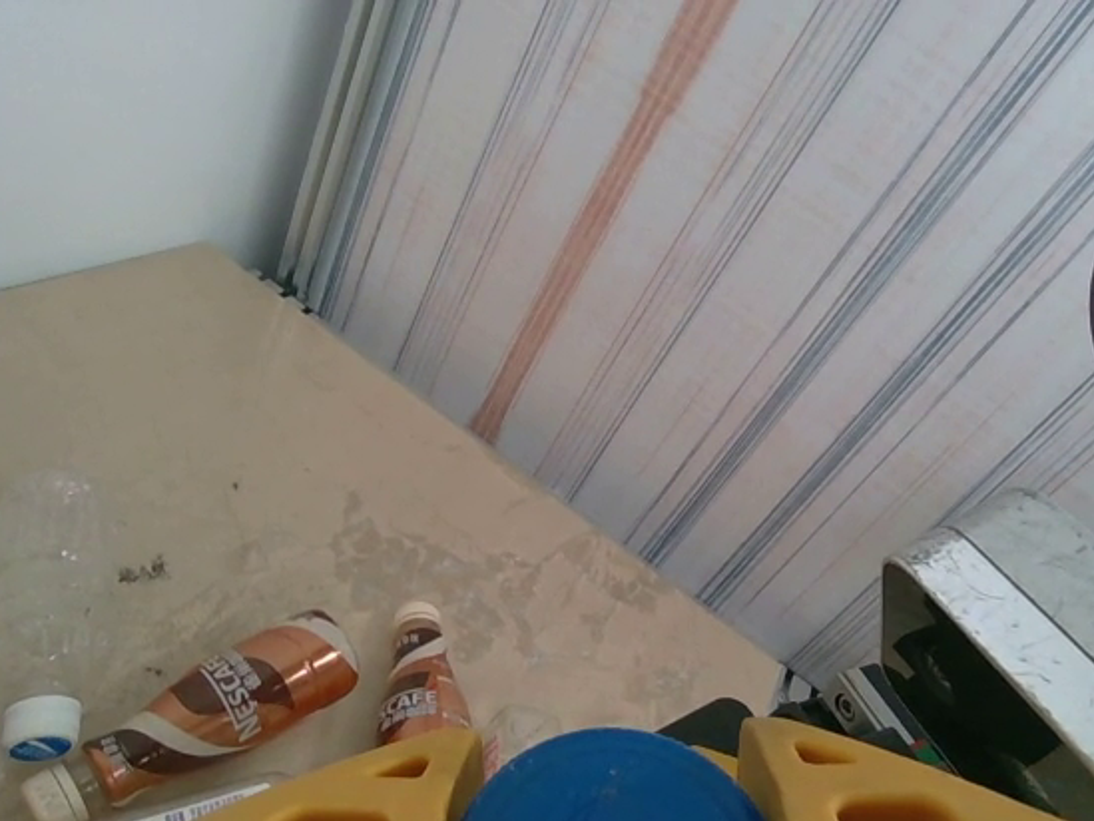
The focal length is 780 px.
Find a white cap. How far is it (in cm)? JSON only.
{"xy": [42, 726], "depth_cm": 37.1}
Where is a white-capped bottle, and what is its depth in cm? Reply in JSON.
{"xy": [46, 548], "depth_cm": 41.3}
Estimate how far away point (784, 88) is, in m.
0.592
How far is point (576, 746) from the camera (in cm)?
8.0
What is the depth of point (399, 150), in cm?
73.0
